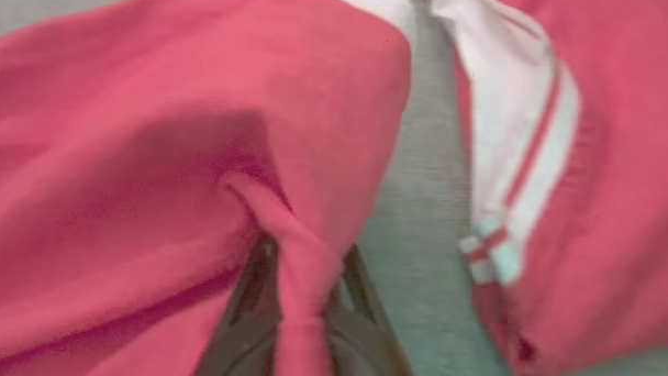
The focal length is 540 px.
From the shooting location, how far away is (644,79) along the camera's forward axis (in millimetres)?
178

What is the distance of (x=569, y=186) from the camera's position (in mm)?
150

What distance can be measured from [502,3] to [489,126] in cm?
5.3

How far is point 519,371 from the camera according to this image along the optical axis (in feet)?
0.462

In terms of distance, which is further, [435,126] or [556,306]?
[435,126]

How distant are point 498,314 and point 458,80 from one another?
9.1cm

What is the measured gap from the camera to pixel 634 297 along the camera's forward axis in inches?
5.59

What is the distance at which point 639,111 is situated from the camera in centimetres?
17.0

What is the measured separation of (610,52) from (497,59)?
0.041 metres

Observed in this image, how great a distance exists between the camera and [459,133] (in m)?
0.192

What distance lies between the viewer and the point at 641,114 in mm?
170

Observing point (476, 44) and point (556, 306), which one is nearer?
point (556, 306)

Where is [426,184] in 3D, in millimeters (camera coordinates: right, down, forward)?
(30, -1, 179)

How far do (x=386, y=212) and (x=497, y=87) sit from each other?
5.2cm

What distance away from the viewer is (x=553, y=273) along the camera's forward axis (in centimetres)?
13.9

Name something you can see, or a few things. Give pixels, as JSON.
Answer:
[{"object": "red garment", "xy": [67, 179]}]

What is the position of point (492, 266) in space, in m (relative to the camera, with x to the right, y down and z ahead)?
(0.041, 0.020, 0.143)
